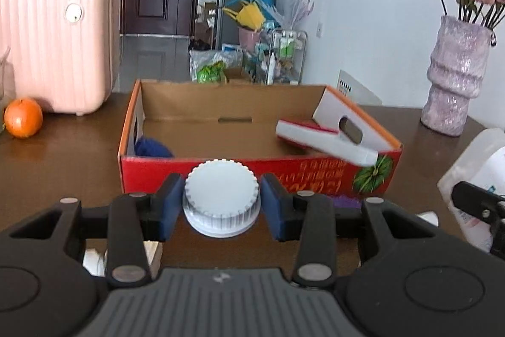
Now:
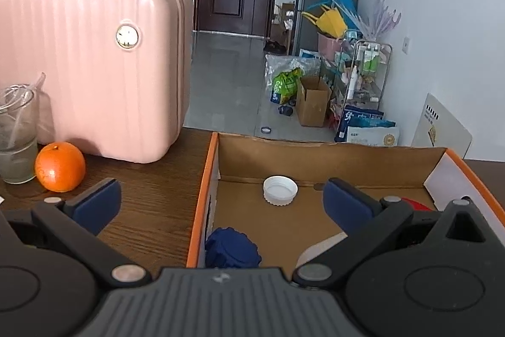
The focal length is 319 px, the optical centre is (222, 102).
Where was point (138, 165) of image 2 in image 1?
[82, 116]
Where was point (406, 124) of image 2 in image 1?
hidden
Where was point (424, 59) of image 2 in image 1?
[336, 41]
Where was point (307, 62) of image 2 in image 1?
[230, 55]
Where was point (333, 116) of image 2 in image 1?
hidden
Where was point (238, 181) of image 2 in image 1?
[160, 120]
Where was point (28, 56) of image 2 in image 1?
out of view
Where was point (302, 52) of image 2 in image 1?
[224, 46]
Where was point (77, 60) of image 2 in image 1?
[35, 34]
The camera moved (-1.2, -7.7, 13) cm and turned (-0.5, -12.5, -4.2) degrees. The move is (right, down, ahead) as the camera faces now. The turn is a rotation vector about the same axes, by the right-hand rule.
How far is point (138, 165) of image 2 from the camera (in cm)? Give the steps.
Same point in image 1: (82, 116)
Lens distortion: too large to triangulate
Depth ≈ 41.0 cm
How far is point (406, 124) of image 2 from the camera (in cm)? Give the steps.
Same point in image 1: hidden, so can't triangulate
Depth ≈ 145.5 cm
